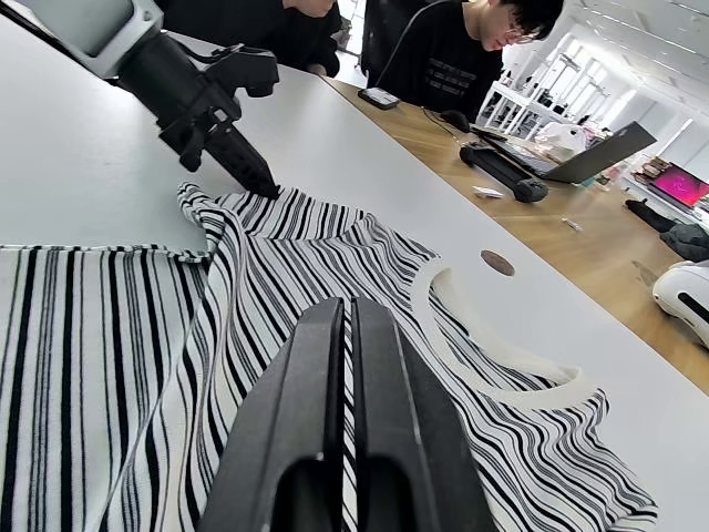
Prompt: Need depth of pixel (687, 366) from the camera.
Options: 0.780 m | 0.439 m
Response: 0.439 m

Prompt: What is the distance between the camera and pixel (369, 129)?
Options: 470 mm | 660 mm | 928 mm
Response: 660 mm

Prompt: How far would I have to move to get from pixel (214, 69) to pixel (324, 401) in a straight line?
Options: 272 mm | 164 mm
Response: 272 mm

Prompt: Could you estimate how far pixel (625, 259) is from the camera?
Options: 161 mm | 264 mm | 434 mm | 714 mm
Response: 714 mm

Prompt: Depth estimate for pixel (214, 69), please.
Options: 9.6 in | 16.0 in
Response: 9.6 in

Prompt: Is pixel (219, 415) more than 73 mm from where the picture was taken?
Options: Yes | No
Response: Yes

